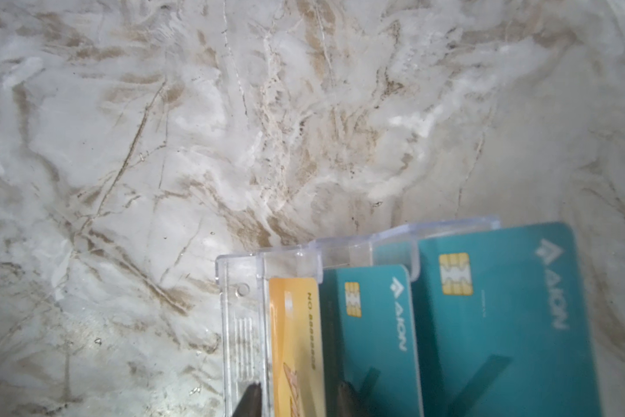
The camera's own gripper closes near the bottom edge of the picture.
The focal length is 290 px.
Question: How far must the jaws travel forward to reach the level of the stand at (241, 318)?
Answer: About 71 mm

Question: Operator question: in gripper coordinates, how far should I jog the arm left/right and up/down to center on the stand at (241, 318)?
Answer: 33 mm left, 32 mm down

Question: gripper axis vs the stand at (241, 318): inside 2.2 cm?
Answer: No

